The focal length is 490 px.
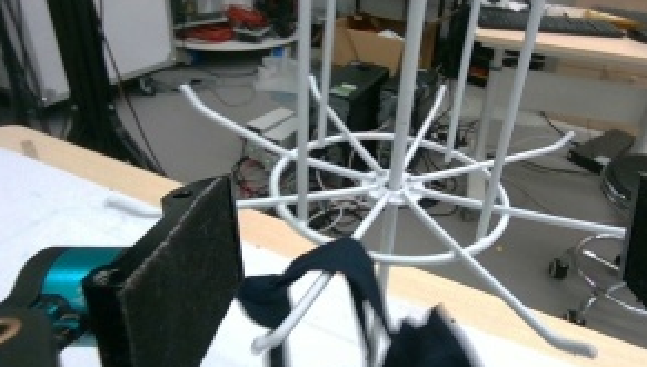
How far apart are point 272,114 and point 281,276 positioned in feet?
5.98

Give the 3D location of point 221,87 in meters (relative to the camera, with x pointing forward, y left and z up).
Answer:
(2.591, 0.522, 0.499)

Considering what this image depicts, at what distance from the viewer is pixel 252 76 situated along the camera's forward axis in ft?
8.99

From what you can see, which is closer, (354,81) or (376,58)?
(354,81)

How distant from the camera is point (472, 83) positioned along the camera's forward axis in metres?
2.82

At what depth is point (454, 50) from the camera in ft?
8.51

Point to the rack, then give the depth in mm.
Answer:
(399,190), 196 mm

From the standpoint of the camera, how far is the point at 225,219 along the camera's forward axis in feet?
0.32

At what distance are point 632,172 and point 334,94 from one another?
0.92 m

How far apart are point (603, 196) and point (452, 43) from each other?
120.8 cm

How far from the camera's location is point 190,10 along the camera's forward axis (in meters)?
2.97

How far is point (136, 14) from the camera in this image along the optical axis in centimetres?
234.7

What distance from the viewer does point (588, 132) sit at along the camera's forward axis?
7.417 feet

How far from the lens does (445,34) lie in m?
2.59

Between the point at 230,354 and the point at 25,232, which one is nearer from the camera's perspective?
the point at 230,354

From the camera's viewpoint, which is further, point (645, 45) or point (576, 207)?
point (576, 207)

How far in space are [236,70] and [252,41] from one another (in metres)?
0.20

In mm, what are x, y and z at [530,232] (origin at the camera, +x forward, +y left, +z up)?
(1613, -721, -171)
